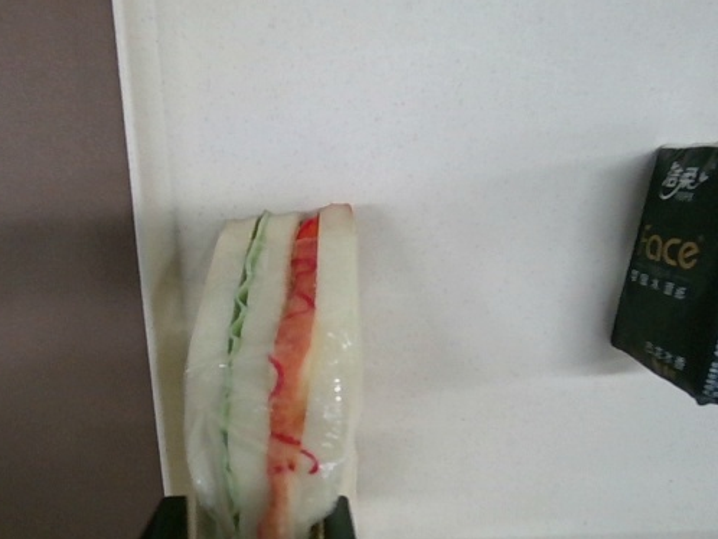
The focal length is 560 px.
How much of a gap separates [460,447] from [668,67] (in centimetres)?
15.6

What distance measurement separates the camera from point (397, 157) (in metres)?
0.200

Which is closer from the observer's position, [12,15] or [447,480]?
[12,15]

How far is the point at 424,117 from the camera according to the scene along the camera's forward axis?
19.8 centimetres

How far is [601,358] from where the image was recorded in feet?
0.716

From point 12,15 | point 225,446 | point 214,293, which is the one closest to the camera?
point 225,446

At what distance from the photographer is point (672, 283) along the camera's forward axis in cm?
18.1

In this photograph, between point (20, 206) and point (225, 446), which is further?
point (20, 206)

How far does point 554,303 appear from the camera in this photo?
213mm

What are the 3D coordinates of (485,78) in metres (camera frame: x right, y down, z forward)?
(0.043, -0.065, 0.197)

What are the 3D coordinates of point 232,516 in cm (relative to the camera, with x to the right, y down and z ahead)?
(-3.0, 5.8, 12.7)

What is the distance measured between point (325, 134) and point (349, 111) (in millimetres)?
11

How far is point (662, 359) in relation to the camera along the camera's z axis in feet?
0.589

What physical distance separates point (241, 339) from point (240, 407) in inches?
0.74

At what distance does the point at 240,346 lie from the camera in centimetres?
14.4

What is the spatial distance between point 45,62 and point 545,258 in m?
0.189

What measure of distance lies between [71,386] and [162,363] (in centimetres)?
3.9

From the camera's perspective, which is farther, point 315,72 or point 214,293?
point 315,72

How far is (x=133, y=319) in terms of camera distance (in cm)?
20.6

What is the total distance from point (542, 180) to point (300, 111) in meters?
0.089

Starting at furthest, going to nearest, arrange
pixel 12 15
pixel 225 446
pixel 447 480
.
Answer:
1. pixel 447 480
2. pixel 12 15
3. pixel 225 446

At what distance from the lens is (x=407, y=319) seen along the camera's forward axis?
21.1 cm

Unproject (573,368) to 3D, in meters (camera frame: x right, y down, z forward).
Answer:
(0.083, 0.038, 0.218)
